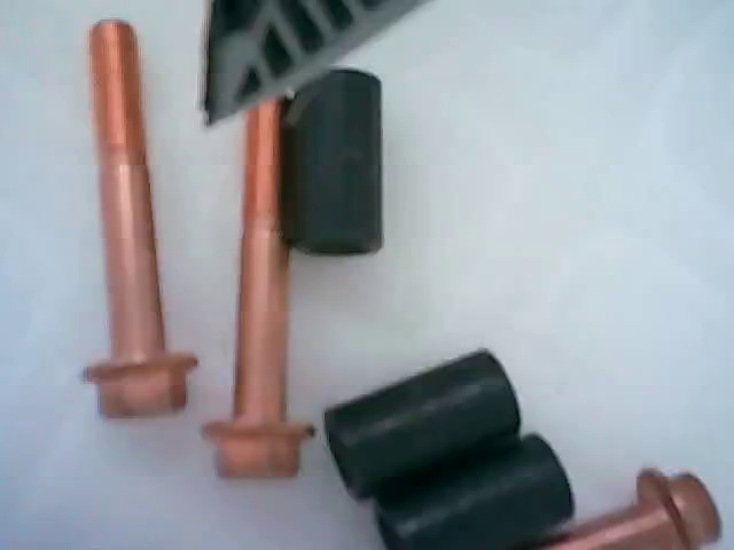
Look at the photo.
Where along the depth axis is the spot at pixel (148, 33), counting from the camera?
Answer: About 0.228 m.
